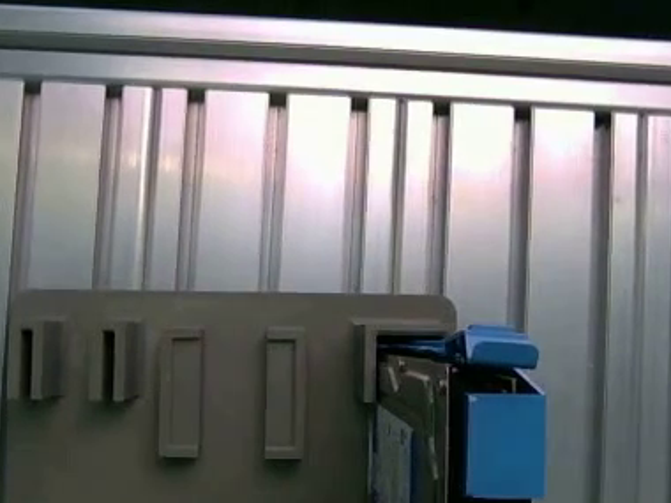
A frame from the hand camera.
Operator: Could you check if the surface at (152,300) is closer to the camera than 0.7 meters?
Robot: Yes.
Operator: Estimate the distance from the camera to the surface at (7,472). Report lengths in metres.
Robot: ~0.307 meters.
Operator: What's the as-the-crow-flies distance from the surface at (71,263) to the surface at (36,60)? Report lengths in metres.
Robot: ~0.100 meters.
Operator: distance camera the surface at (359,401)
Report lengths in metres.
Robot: ~0.318 meters.
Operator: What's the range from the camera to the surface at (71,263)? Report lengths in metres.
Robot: ~0.325 meters.
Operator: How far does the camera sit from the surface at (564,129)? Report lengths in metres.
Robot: ~0.350 meters.
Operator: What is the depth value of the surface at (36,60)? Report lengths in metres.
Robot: ~0.336 meters.
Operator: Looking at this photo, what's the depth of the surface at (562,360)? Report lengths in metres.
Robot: ~0.335 meters.
